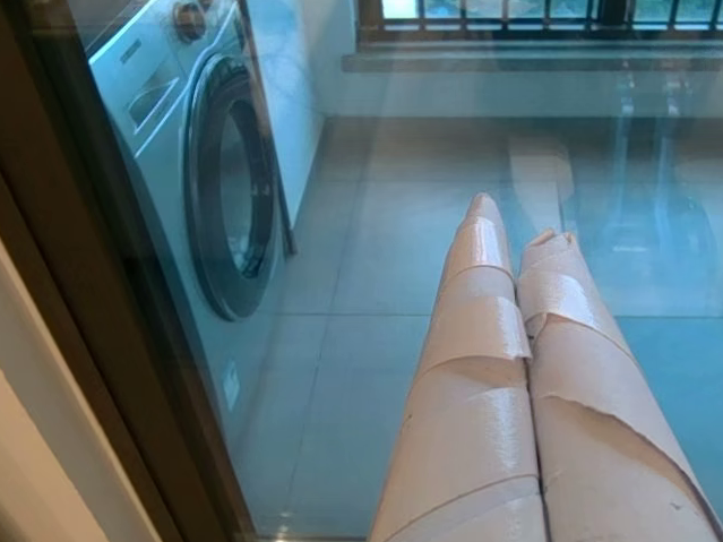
| depth reading for the point at (258, 485) (centimetres) | 116.4 |
| distance from camera to the point at (498, 187) (centimetres) | 78.7 |
| viewer distance to the point at (511, 67) (centimetres) | 71.1 |
